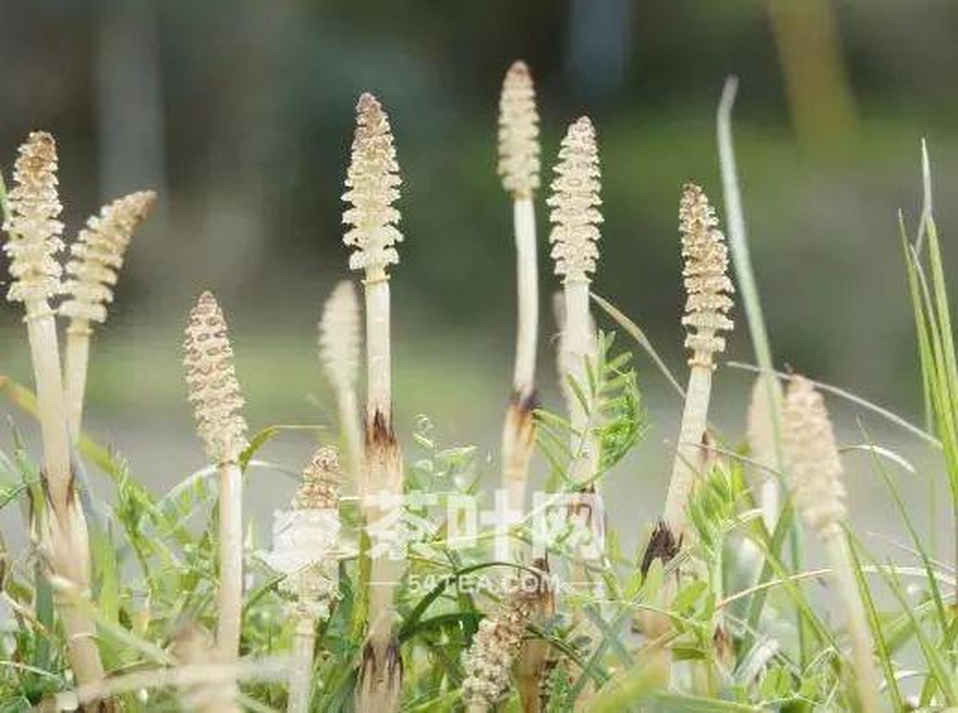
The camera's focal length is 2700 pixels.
Q1. Would you say the tall horsetail stalk at pixel (699, 397) lies more than 900 mm from where the camera is? True or false?
A1. False.

Q2. Depth to the pale beige stem at pixel (63, 496), please. [millimetres]
A2. Approx. 592 mm.

Q3. What's the 3D distance the tall horsetail stalk at pixel (699, 397) to the pale beige stem at pixel (63, 496)? [millimetres]
A3. Approx. 143 mm.

Q4. How far is the point at (697, 297) from where the picture was taken? [millimetres]
A4. Approx. 589 mm.

Q5. How far into the scene is the point at (559, 212), counting from the camera? [millimetres]
A5. Approx. 625 mm.

Q6. Camera-to-point at (568, 198) range? [millimetres]
A6. Approx. 623 mm.

Q7. If I drew a straight line from the point at (467, 525) to the point at (697, 297), how long would it be? [millimetres]
A7. Approx. 98 mm.

Q8. Please tell me the depth of the point at (467, 525) as seen from the camera. [millimetres]
A8. Approx. 653 mm.

